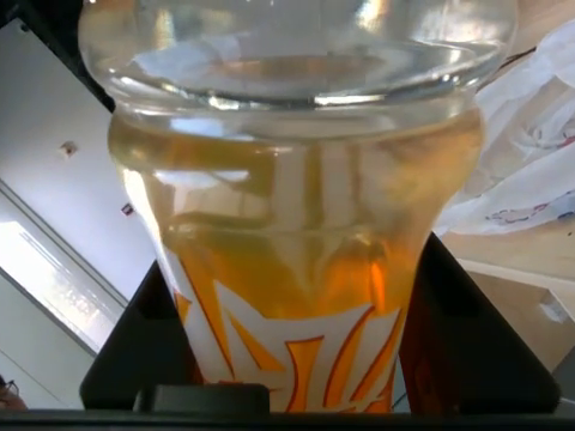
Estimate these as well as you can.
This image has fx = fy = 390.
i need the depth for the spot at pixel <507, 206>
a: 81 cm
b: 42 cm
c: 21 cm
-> b
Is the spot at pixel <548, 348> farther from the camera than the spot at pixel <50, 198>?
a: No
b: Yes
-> a
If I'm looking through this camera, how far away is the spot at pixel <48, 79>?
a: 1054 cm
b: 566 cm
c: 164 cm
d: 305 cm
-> d
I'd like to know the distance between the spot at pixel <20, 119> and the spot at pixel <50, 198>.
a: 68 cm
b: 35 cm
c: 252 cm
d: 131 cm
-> a
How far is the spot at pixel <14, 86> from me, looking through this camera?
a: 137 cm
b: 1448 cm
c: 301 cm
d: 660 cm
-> c
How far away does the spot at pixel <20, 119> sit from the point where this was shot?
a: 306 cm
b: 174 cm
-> a
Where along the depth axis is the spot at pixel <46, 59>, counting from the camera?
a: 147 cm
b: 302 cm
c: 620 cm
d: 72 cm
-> b
